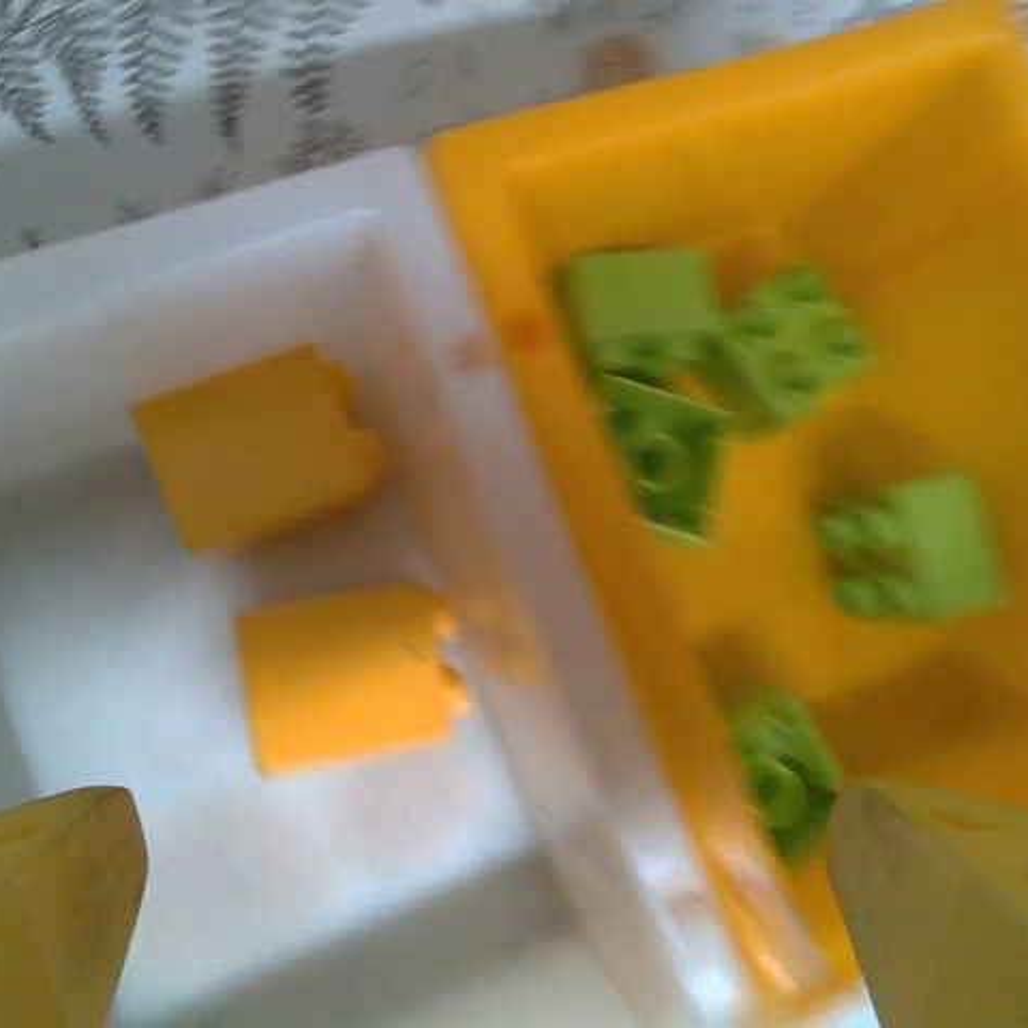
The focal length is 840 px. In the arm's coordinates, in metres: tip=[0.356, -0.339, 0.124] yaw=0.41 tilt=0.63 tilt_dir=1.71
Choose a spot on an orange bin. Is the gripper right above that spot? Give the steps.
Orange bin: at (1026, 260)
Spot straight below the gripper: (416, 746)
Gap right in the picture ≈ 0.115 m
Gap up in the picture ≈ 0.093 m
Picture right, in the arm's axes = (cos(yaw), sin(yaw)) = (cos(0.41), sin(0.41)) = (0.917, 0.399)
Picture up, in the arm's axes = (-sin(yaw), cos(yaw)) = (-0.399, 0.917)
Move = gap right × picture right + gap up × picture up = 0.115 × (0.917, 0.399) + 0.093 × (-0.399, 0.917) = (0.068, 0.131) m
Target = tip + move = (0.356, -0.339) + (0.068, 0.131) = (0.424, -0.208) m
Length of the move = √(0.068² + 0.131²) = 0.148 m
Lined up (within 0.02 m)? 0.148 ≥ 0.02, so no
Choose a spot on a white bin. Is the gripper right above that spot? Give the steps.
White bin: at (103, 277)
Spot straight below the gripper: (416, 746)
Gap right in the picture ≈ -0.050 m
Gap up in the picture ≈ 0.072 m
Picture right, in the arm's axes = (cos(yaw), sin(yaw)) = (cos(0.41), sin(0.41)) = (0.917, 0.399)
Picture up, in the arm's axes = (-sin(yaw), cos(yaw)) = (-0.399, 0.917)
Move = gap right × picture right + gap up × picture up = -0.050 × (0.917, 0.399) + 0.072 × (-0.399, 0.917) = (-0.075, 0.046) m
Target = tip + move = (0.356, -0.339) + (-0.075, 0.046) = (0.281, -0.293) m
Length of the move = √((-0.075)² + 0.046²) = 0.088 m
Lined up (within 0.02 m)? 0.088 ≥ 0.02, so no
